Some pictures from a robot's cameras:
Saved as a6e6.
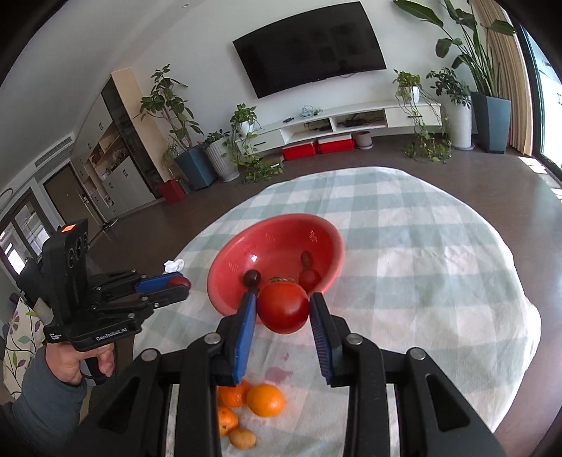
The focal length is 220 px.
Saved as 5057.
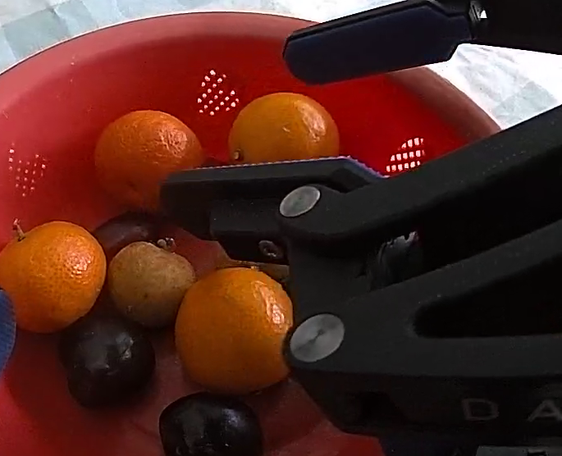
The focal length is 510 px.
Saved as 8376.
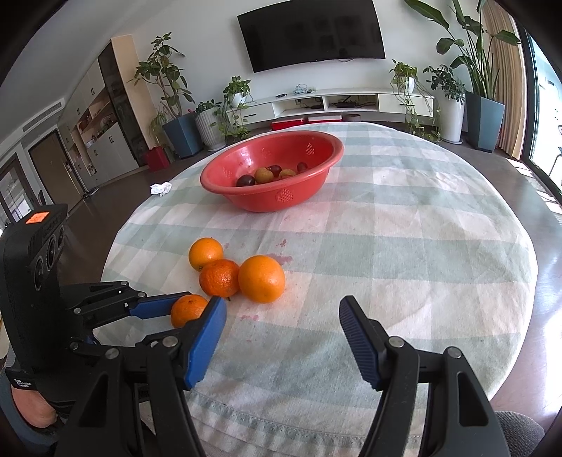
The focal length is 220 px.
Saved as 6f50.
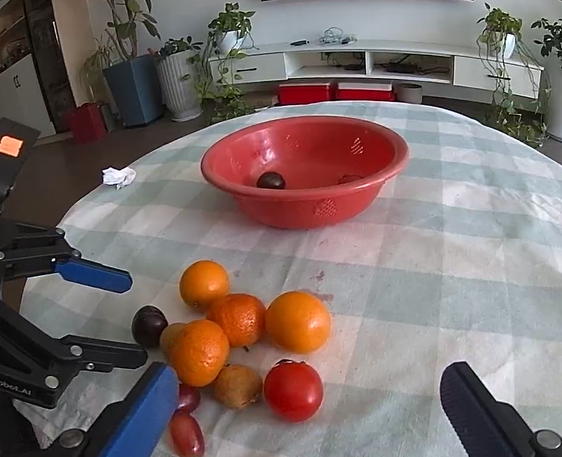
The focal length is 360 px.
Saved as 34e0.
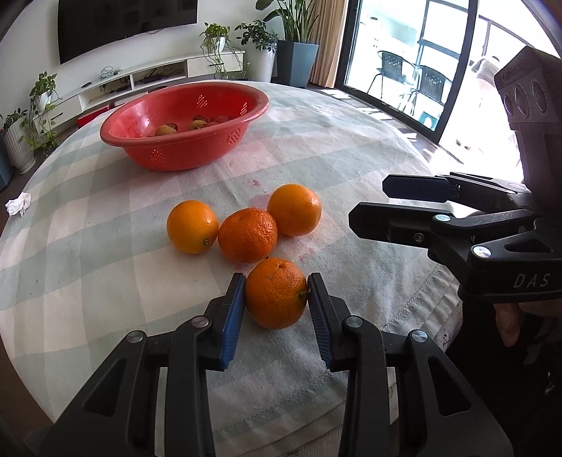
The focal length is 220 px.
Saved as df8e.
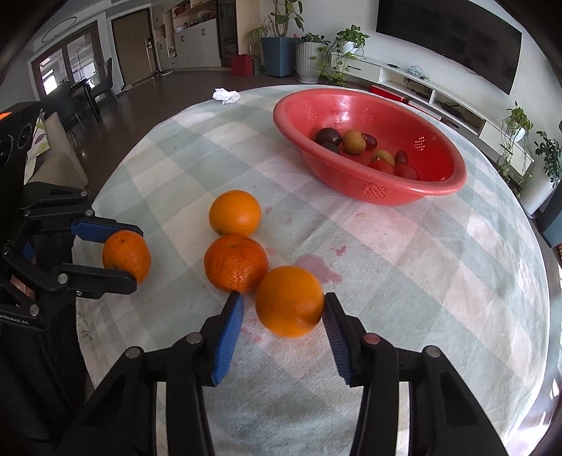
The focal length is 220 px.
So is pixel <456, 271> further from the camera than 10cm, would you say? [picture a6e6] Yes
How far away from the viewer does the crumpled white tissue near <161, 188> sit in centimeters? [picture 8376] 39.6cm
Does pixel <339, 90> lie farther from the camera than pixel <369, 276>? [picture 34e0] Yes
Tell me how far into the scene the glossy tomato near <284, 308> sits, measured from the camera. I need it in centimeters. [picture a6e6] 11.7cm
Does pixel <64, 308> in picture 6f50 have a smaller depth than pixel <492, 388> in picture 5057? No
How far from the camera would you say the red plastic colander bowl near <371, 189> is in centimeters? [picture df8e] 14.7cm
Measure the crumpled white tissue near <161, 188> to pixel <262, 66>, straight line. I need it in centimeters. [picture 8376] 215.2cm
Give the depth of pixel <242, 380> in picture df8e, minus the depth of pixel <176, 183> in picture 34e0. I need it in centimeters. -9.0cm
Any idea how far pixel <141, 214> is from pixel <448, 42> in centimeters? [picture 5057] 11.3cm
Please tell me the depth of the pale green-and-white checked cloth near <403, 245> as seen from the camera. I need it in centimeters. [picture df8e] 15.8cm
